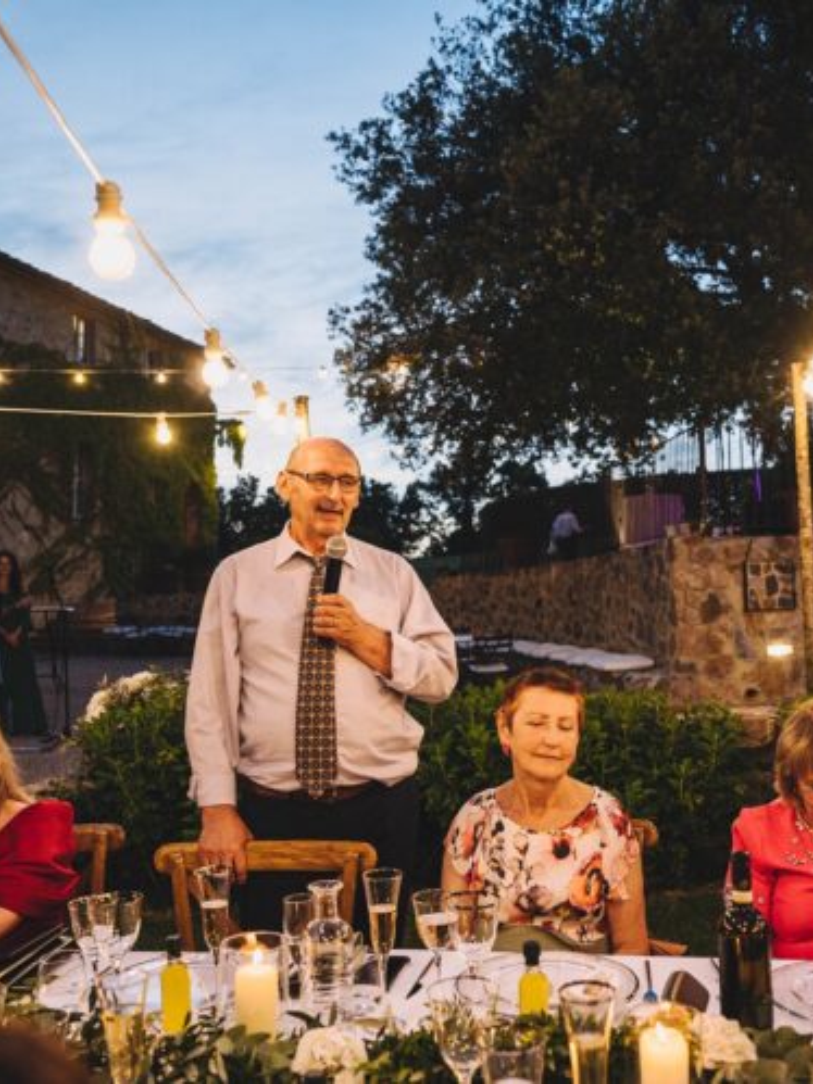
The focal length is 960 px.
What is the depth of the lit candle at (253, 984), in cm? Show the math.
Opposite edges: (259, 944), (259, 1034)
True span ≈ 17.2 cm
Span in pixels = 1034 - 944 = 90 px
Distance from the camera = focal length × true span / span in pixels = 960 × 17.2 / 90 = 183.5 cm
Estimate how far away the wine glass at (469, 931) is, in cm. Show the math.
Opposite edges: (465, 890), (476, 971)
True span ≈ 17.2 cm
Span in pixels = √((476 - 465)² + (971 - 890)²) = 82 px
Distance from the camera = focal length × true span / span in pixels = 960 × 17.2 / 82 = 201.4 cm
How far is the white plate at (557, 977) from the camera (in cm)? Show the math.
Opposite edges: (491, 981), (640, 981)
True span ≈ 35.2 cm
Span in pixels = 640 - 491 = 149 px
Distance from the camera = focal length × true span / span in pixels = 960 × 35.2 / 149 = 226.8 cm
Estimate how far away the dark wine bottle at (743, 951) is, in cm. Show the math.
Opposite edges: (742, 851), (747, 1028)
True span ≈ 36.0 cm
Span in pixels = √((747 - 742)² + (1028 - 851)²) = 177 px
Distance from the camera = focal length × true span / span in pixels = 960 × 36.0 / 177 = 195.3 cm
